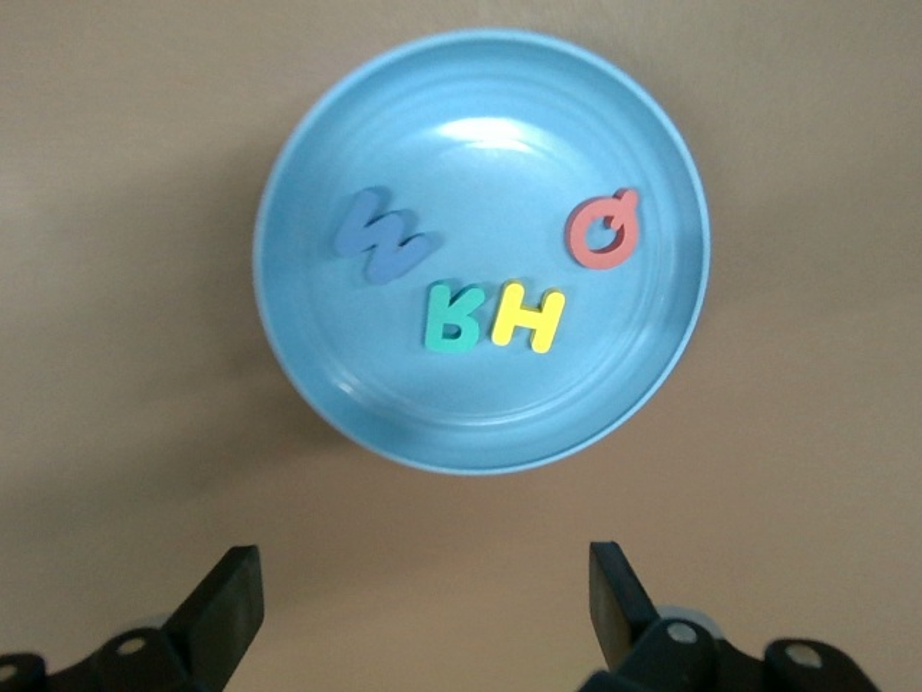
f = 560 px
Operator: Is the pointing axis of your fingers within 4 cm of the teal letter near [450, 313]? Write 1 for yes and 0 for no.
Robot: 0
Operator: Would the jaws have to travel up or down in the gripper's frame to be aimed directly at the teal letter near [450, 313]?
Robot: up
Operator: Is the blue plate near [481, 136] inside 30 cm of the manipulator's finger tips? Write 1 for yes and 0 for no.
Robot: 1
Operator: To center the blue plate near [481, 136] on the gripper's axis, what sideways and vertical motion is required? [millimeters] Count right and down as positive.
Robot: [19, -141]
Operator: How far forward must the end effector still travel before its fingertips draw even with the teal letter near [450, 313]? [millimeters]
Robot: 111
